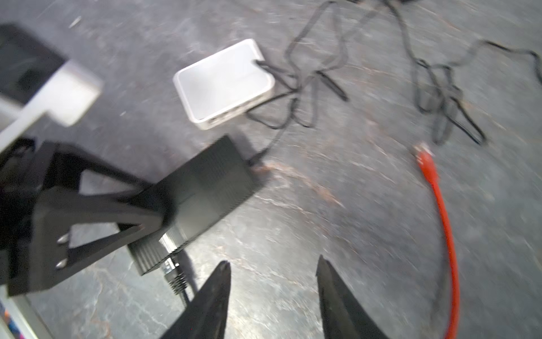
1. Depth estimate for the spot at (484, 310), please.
19.5 cm.
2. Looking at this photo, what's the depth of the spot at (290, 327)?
19.4 cm.
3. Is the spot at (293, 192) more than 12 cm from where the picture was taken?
Yes.
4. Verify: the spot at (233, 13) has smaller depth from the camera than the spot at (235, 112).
No.
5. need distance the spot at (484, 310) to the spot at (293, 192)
22.4 cm.
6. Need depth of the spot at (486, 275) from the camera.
20.2 cm.
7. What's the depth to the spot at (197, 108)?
21.9 cm.
